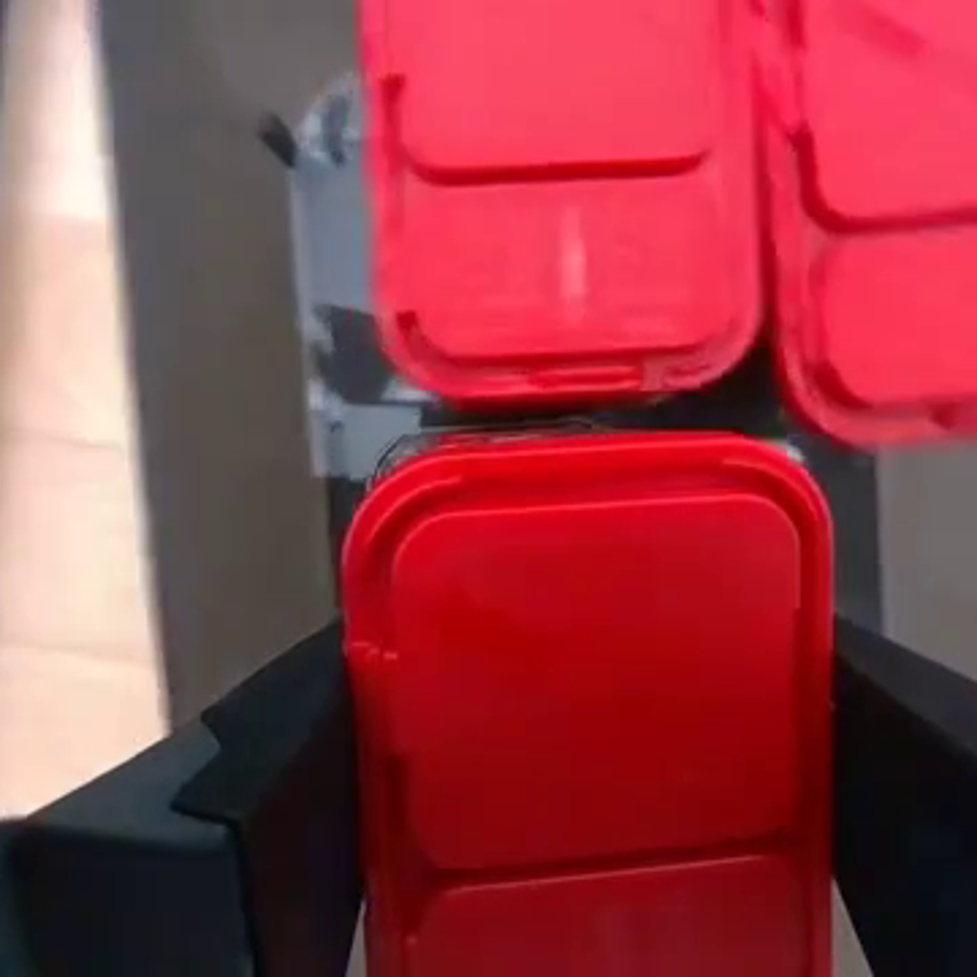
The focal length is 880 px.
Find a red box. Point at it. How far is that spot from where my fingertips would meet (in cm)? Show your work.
Where the fingertips would meet: pixel (571, 651), depth ≈ 11.0 cm
Red box: pixel (587, 573), depth ≈ 8.3 cm
Forward = object depth − fingertip depth = 8.3 − 11.0 = -2.7 cm
Right of the fingertips ≈ -0.1 cm
Down from the fingertips ≈ -1.2 cm
Distance = √(forward² + right² + down²) = √((-2.7)² + (-0.1)² + (-1.2)²) = 3.0 cm
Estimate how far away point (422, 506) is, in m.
0.082
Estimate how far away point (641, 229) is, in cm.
10.1
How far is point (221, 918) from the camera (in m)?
0.058
